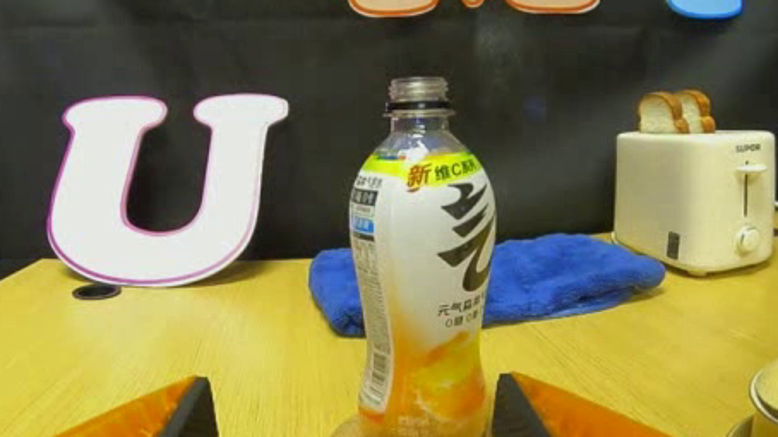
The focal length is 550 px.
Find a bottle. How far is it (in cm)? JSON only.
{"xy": [422, 197], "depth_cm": 19.4}
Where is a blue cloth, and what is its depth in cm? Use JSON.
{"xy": [559, 275], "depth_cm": 45.3}
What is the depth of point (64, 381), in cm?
31.1
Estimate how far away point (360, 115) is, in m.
0.698
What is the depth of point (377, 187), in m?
0.202
